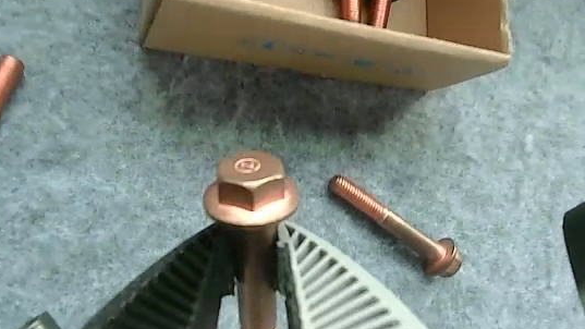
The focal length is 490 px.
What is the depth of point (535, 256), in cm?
27.6
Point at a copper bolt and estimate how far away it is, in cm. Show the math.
Pixel: (441, 257)
Edges: (347, 178), (457, 272)
Apparent size = sqrt((457 - 347)^2 + (272 - 178)^2) = 145 px
Physical size ≈ 6.9 cm
Depth = focal length * physical size / apparent size = 490 * 6.9 / 145 = 23.3 cm
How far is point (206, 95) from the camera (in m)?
0.215
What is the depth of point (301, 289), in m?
0.101
